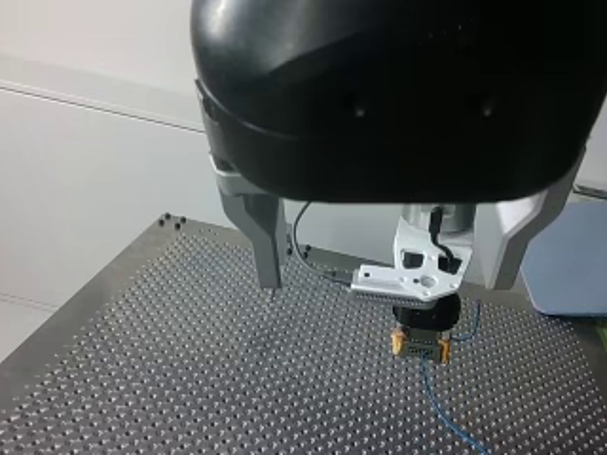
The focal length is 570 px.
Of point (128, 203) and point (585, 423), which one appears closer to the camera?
point (585, 423)

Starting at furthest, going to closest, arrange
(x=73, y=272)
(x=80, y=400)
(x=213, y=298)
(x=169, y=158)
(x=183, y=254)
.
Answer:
(x=73, y=272), (x=169, y=158), (x=183, y=254), (x=213, y=298), (x=80, y=400)

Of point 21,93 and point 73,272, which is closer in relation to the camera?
point 21,93

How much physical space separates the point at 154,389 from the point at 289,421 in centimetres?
16.3

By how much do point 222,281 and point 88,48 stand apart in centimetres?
75.6

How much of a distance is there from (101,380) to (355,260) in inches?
20.15

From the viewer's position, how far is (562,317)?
0.99 m

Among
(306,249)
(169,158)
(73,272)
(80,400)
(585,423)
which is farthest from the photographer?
(73,272)

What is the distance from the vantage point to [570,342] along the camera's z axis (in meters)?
0.92

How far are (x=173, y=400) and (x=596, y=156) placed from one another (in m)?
1.07

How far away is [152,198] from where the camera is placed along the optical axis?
1.49 meters

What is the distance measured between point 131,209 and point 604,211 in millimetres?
1120

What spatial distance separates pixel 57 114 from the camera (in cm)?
144.5

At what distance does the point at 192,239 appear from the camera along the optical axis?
3.381ft

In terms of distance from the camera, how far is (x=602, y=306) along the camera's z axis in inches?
38.20

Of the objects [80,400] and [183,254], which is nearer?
[80,400]

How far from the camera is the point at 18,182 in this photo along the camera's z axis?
1559mm

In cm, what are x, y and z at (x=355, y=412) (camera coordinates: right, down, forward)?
(6.4, 22.8, 70.2)

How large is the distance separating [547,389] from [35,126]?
129.7cm

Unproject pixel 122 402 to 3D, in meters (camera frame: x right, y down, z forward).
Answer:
(-0.204, 0.199, 0.663)

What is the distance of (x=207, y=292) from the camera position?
88.9 centimetres

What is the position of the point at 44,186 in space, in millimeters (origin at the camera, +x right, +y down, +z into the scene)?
(-666, -104, 1546)

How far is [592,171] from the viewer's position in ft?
4.23
